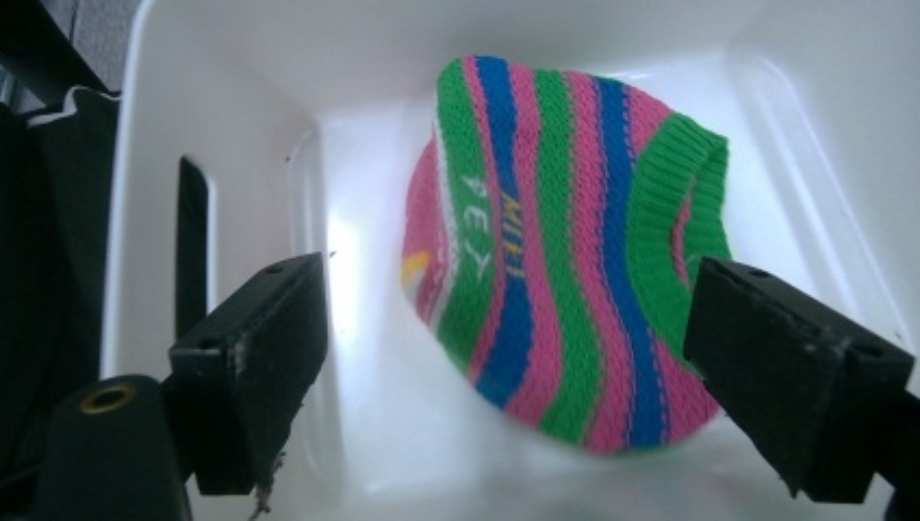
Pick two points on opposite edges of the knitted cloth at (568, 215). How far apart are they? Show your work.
Real span ≈ 15.1 cm
Edges: (550, 433), (580, 74)
Span in pixels = √((580 - 550)² + (433 - 74)²) = 360 px
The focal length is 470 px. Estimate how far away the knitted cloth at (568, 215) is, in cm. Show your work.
Depth = focal length × real span / span in pixels = 470 × 15.1 / 360 = 19.7 cm
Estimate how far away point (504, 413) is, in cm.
19.3
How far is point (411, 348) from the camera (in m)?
0.20
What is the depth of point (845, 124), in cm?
20.9
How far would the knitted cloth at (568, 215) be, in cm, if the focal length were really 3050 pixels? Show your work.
Depth = focal length × real span / span in pixels = 3050 × 15.1 / 360 = 127.9 cm
